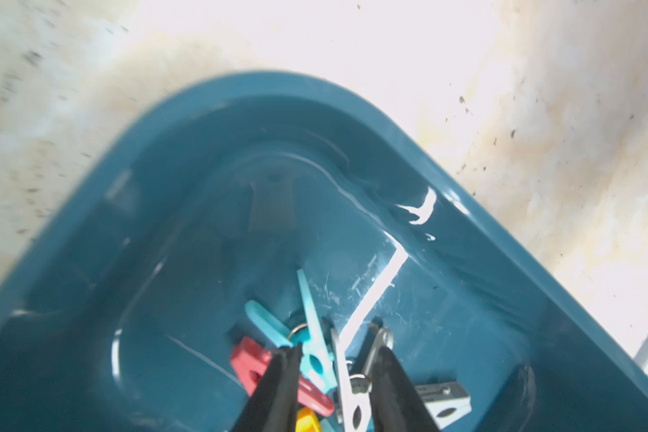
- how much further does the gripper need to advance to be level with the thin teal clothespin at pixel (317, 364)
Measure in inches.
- approximately 1.1 inches
